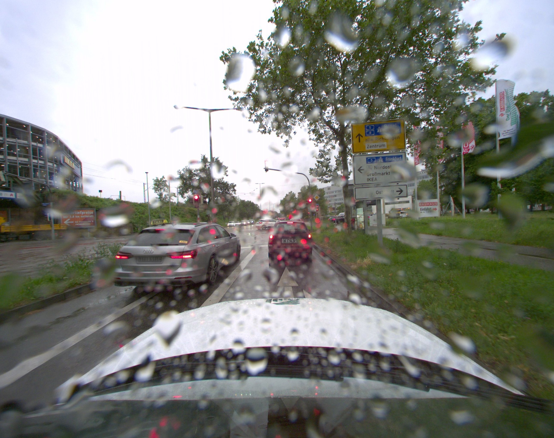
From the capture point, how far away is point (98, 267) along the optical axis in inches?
233

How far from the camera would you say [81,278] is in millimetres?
4950

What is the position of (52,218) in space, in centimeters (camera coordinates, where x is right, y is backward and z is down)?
(-2546, -2417, -12)

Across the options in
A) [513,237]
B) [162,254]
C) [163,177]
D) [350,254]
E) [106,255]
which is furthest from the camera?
[163,177]

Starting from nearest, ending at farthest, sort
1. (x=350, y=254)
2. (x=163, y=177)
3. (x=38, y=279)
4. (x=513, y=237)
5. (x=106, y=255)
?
(x=38, y=279) → (x=350, y=254) → (x=106, y=255) → (x=513, y=237) → (x=163, y=177)

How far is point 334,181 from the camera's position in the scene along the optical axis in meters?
8.30

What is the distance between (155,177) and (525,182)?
54.9m

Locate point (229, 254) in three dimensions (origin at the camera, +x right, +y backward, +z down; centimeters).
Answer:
(-151, -669, 112)

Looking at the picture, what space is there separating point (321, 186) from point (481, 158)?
41.0 metres

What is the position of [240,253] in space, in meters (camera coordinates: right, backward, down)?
(-1.41, -8.22, 1.33)

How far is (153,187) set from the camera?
4763 cm

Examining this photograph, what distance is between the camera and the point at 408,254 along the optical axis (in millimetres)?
7180

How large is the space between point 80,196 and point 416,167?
42717 millimetres

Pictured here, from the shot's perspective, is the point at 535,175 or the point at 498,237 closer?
the point at 535,175

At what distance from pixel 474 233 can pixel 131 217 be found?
143ft

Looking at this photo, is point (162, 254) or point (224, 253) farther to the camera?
point (224, 253)

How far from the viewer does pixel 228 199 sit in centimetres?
6582

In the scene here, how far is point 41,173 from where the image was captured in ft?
227

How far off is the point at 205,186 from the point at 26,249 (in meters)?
50.1

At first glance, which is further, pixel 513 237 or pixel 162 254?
pixel 513 237

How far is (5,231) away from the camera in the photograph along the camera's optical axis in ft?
77.2

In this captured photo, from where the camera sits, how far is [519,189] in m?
8.70

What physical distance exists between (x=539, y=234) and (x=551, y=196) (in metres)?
3.00
